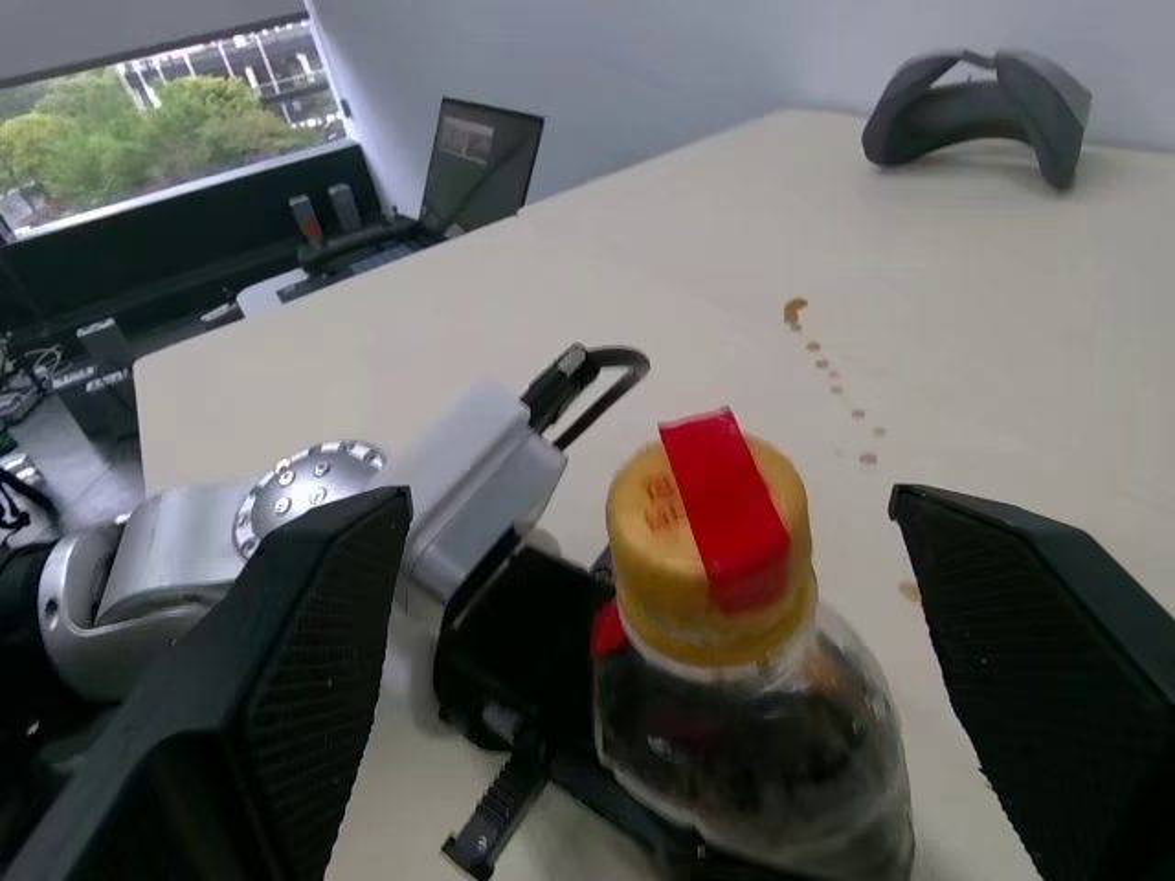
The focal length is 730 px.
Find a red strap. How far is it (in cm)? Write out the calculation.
Location: (740, 533)
Endpoints: (689, 522), (770, 497)
Size in pixels = √((770 − 689)² + (522 − 497)²) = 85 px
Actual size ≈ 1.2 cm
Depth = focal length × actual size ÷ size in pixels = 730 × 1.2 ÷ 85 = 10.3 cm
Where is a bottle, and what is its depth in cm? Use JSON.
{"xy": [683, 656], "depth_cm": 11.2}
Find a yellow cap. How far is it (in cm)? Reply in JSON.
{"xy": [671, 610], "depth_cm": 10.5}
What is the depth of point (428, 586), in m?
0.149
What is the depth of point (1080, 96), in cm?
49.6
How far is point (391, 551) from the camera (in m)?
0.093
